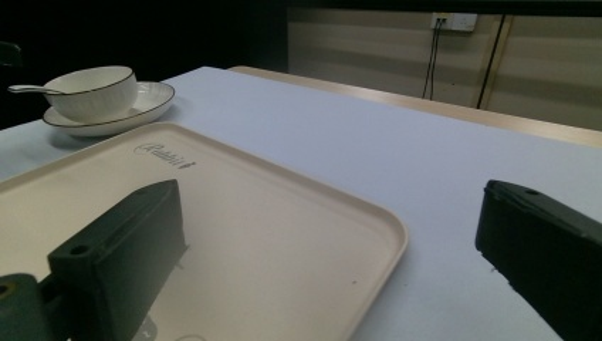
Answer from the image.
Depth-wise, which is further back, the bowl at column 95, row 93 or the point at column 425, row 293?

the bowl at column 95, row 93

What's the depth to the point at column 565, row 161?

roughly 31.9 cm

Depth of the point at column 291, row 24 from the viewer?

roughly 168.7 cm

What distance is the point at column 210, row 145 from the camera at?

roughly 37.9 cm

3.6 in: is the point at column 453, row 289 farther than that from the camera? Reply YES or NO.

YES

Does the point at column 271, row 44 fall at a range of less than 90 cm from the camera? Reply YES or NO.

NO

